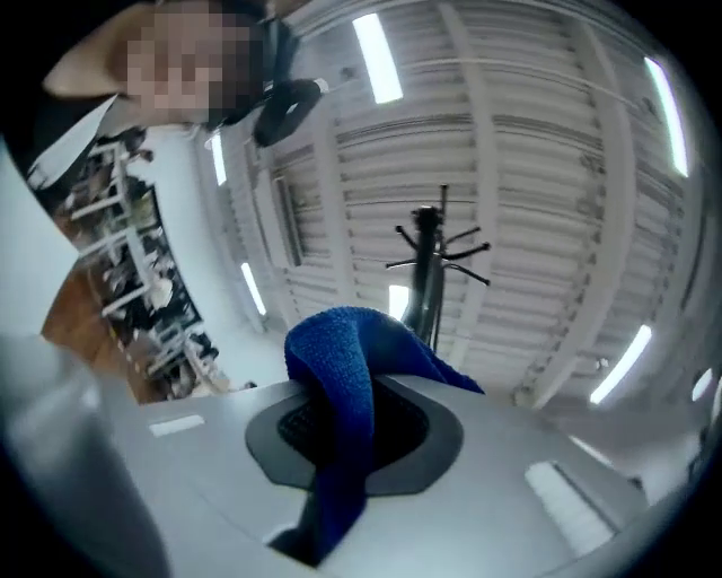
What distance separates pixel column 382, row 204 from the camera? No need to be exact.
78 inches.
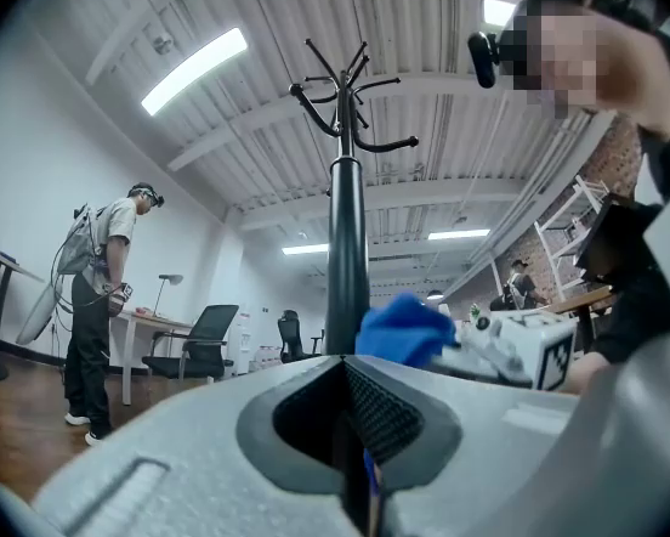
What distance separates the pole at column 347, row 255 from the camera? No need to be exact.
8 inches.
